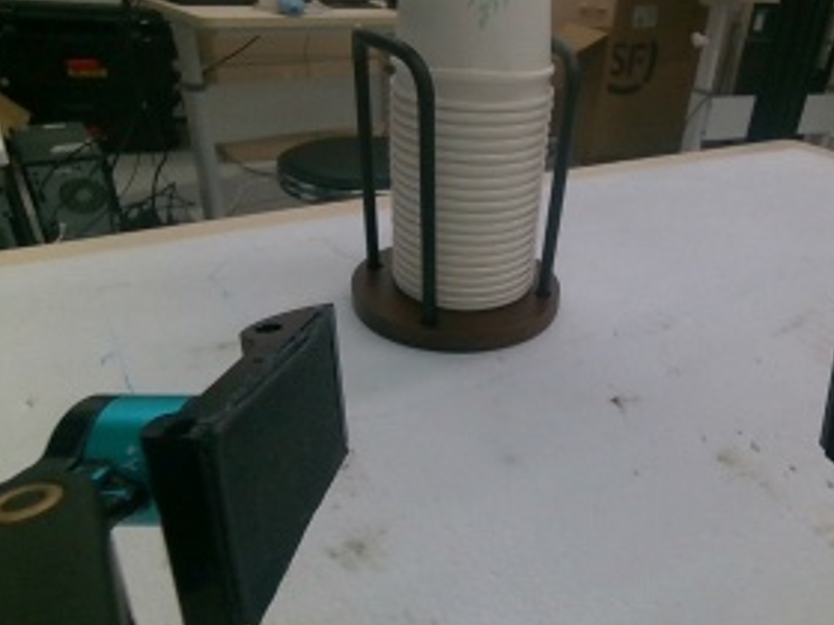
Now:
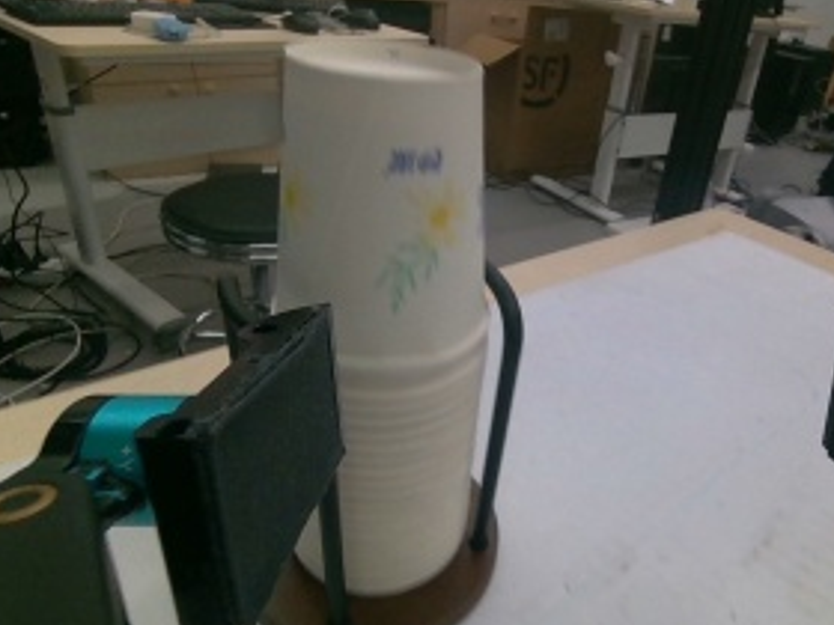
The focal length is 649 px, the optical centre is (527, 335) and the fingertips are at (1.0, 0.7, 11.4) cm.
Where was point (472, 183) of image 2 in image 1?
out of view
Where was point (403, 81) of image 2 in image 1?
out of view
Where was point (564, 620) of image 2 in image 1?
[611, 349]
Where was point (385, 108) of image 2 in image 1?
out of view
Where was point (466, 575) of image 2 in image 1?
[532, 312]
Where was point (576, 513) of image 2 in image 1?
[628, 295]
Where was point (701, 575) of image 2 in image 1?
[734, 337]
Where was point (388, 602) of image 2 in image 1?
[468, 315]
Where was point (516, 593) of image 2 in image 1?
[573, 331]
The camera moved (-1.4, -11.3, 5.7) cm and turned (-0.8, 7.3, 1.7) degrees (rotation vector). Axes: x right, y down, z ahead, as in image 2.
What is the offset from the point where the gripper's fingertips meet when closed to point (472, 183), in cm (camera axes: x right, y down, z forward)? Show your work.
In image 1: out of view, so can't triangulate
Depth by eye ≈ 18.7 cm
Right of the camera = (x - centre x) · depth / focal length = (472 - 527) · 18.7 / 649 = -1.6 cm
Down from the camera = (y - centre y) · depth / focal length = (183 - 335) · 18.7 / 649 = -4.4 cm
Offset = (right, down, depth) - fingertips = (-1.6, -4.4, 18.7) - (1.0, 0.7, 11.4) = (-2.6, -5.1, 7.3) cm
Would closing now pinch that exact spot? no
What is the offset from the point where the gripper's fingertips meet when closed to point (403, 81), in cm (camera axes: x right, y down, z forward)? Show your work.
In image 1: out of view, so can't triangulate
Depth by eye ≈ 15.7 cm
Right of the camera = (x - centre x) · depth / focal length = (403 - 527) · 15.7 / 649 = -3.0 cm
Down from the camera = (y - centre y) · depth / focal length = (81 - 335) · 15.7 / 649 = -6.1 cm
Offset = (right, down, depth) - fingertips = (-3.0, -6.1, 15.7) - (1.0, 0.7, 11.4) = (-4.0, -6.8, 4.3) cm
Would closing now pinch that exact spot? no
